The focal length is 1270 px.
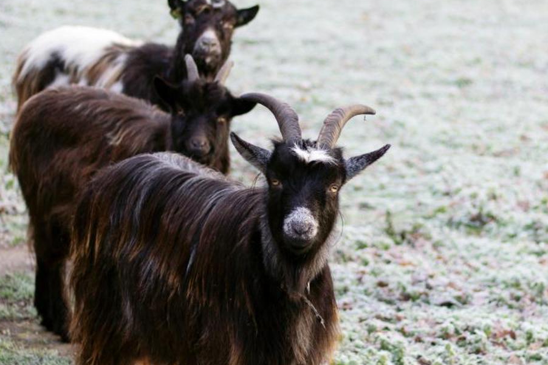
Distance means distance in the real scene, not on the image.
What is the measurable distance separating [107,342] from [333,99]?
666cm

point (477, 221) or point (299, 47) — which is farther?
point (299, 47)

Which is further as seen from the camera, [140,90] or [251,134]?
[251,134]

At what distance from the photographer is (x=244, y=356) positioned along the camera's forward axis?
4906 millimetres

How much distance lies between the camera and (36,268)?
23.6ft

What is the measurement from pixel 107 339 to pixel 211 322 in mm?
679

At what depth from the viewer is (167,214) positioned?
5338mm

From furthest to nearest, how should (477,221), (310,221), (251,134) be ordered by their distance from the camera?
(251,134)
(477,221)
(310,221)

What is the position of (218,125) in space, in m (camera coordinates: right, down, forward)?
(-0.30, -0.31, 6.87)

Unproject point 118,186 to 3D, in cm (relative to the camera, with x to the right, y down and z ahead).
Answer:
(-68, 2, 559)

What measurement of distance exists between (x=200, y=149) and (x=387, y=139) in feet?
14.8

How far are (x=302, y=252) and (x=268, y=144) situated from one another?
17.9ft

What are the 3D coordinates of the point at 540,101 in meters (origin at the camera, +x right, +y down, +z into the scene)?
(2.59, -0.79, 12.24)

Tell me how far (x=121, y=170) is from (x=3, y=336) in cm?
172

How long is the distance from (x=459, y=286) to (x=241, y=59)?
600 centimetres

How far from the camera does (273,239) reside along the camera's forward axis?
15.9ft

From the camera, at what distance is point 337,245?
848cm

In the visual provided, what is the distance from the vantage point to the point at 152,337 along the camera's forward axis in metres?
5.33

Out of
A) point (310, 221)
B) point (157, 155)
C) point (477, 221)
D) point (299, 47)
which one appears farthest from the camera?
point (299, 47)

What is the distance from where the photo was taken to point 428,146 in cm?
1085

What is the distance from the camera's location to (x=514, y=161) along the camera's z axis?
10.4m

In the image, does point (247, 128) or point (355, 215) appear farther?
point (247, 128)

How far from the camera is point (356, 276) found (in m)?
7.92
